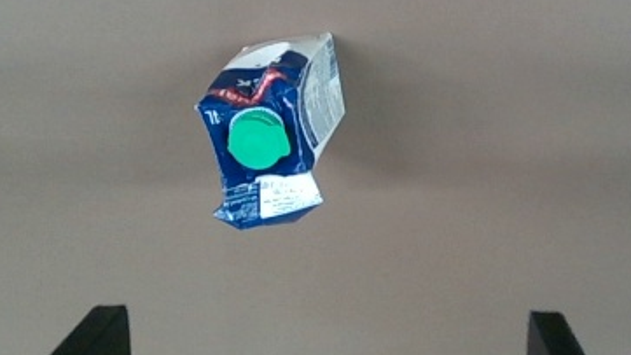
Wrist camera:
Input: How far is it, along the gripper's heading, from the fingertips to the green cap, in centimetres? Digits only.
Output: 20.9
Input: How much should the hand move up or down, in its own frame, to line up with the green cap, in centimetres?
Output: up by 0.4
